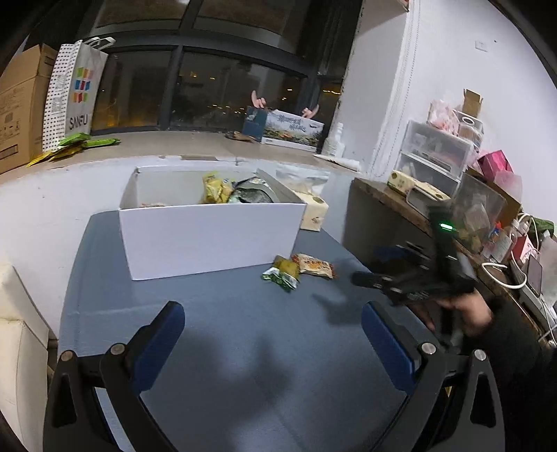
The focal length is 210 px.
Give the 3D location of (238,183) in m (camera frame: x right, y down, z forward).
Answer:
(-0.061, -0.098, 0.351)

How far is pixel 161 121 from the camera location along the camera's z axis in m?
0.752

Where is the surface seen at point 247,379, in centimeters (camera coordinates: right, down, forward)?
(-3.0, 15.3, 19.9)

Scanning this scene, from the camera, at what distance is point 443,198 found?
0.552 metres

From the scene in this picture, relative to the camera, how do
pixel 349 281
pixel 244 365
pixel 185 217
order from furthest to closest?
pixel 349 281 → pixel 185 217 → pixel 244 365

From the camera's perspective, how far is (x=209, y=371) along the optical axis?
19.6cm

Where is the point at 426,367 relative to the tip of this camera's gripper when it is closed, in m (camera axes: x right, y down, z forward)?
(0.055, 0.011, -0.078)

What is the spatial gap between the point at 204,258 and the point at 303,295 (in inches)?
6.50

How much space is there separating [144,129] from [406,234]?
1409mm

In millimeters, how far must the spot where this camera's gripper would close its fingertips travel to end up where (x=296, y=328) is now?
173

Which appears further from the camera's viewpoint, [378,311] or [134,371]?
[378,311]

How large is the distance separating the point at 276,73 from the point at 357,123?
1.686ft

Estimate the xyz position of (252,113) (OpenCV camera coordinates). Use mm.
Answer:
(-98, -578, 842)

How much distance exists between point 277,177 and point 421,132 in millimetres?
746

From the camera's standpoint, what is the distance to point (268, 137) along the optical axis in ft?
2.658

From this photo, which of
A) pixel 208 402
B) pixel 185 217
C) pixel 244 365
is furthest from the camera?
pixel 185 217

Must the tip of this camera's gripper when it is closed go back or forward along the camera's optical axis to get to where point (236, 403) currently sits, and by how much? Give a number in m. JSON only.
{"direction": "forward", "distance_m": 0.042}

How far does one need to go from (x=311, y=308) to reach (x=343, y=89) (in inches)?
38.04

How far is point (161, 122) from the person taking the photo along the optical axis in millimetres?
753

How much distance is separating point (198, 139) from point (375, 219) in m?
0.875

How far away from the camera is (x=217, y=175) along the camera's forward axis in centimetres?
44.2

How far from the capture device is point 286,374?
0.214m

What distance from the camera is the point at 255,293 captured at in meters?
0.316

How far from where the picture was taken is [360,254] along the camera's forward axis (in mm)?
1112

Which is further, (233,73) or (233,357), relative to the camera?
(233,73)

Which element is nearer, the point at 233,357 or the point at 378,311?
the point at 378,311

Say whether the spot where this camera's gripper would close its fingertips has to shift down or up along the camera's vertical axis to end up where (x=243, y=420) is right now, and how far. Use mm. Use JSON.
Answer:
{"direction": "down", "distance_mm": 146}
